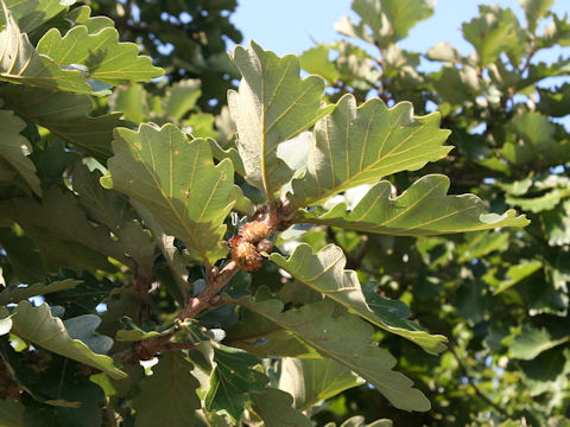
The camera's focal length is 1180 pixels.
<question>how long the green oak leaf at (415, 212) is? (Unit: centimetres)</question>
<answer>Judging from the image, the green oak leaf at (415, 212) is about 12.8 centimetres long.</answer>
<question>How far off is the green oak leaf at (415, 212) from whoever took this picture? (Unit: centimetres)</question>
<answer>The green oak leaf at (415, 212) lies at roughly 66.3 centimetres from the camera.</answer>
